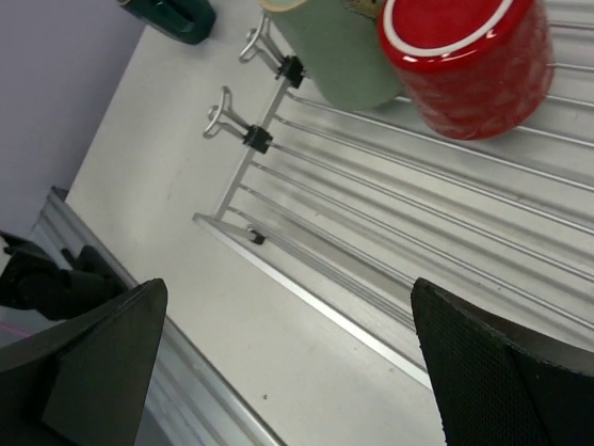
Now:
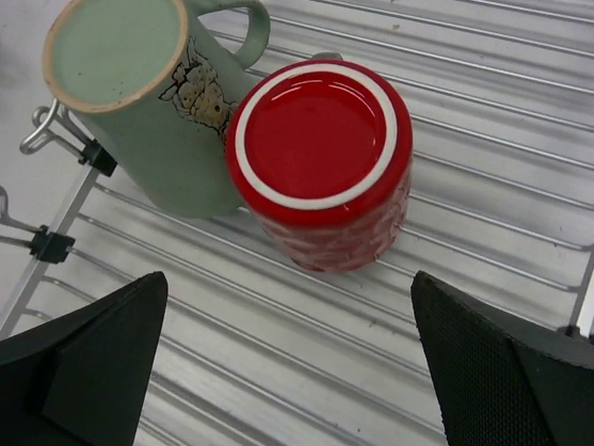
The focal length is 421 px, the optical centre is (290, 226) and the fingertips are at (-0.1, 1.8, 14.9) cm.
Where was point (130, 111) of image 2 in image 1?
[309, 6]
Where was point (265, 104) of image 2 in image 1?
out of view
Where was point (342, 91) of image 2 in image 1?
out of view
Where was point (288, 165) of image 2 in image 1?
[425, 24]
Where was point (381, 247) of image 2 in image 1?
[520, 106]
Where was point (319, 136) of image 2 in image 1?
out of view
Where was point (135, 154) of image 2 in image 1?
[314, 46]
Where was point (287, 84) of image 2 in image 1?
out of view
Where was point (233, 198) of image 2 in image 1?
[390, 85]
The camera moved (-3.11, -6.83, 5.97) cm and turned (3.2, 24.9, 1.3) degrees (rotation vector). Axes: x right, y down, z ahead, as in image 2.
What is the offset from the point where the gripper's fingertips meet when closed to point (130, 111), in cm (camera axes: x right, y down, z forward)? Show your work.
Match in image 1: (309, 6)
Lens distortion: small
Corrected for the turn = (309, 6) rotated by (-3.2, -24.9, -1.3) degrees = (114, 21)
Shift in y = 21 - 111 = -90 px
Pixels from centre = 21 - 226 = -205 px
Depth = (focal length × move down - pixels from centre × move ahead) / shift = (421 × (-6.83) - (-205) × 5.97) / (-90) = (-2875.43 - (-1223.85)) / (-90) = -1651.58 / (-90) = 18.4 cm
Right of the camera = (x - centre x) × depth / focal length = (130 - 290) × 18.4 / 421 = -7.0 cm
Down from the camera = (y - centre y) × depth / focal length = (111 - 226) × 18.4 / 421 = -5.0 cm
From the fingertips = (right, down, depth) - fingertips = (-7.0, -5.0, 18.4) - (-0.1, 1.8, 14.9) = (-6.9, -6.8, 3.5) cm
Would the fingertips close on that exact spot? no
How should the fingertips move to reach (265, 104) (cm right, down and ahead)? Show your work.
Match in image 1: out of view, so can't triangulate
Depth ≈ 18.6 cm
Right of the camera = (x - centre x) × depth / focal length = (265 - 290) × 18.6 / 421 = -1.1 cm
Down from the camera = (y - centre y) × depth / focal length = (104 - 226) × 18.6 / 421 = -5.4 cm
From the fingertips = (right, down, depth) - fingertips = (-1.1, -5.4, 18.6) - (-0.1, 1.8, 14.9) = (-1.0, -7.2, 3.7) cm
Would the fingertips close on that exact spot? no
